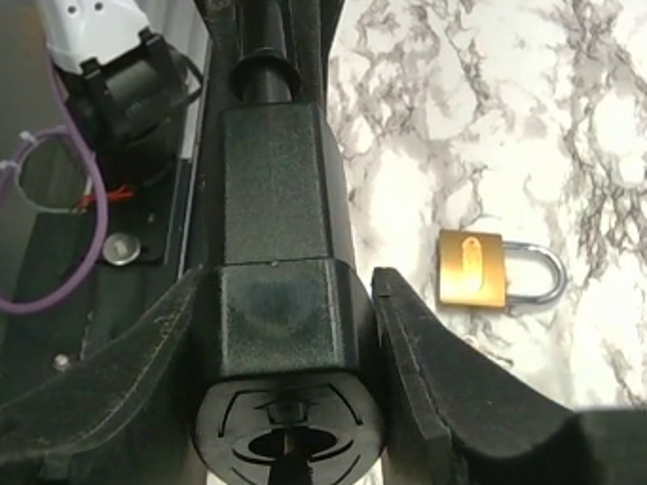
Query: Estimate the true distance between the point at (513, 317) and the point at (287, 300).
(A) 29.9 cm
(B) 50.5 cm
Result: (B)
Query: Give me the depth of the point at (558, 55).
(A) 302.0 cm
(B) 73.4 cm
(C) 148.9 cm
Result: (B)
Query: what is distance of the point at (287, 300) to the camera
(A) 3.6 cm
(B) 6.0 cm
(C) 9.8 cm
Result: (C)
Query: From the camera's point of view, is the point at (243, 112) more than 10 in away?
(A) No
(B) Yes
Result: (A)
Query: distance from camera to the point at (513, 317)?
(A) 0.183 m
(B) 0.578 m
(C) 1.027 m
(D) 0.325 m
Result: (B)
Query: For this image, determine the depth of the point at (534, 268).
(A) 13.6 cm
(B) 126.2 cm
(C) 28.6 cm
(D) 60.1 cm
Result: (D)
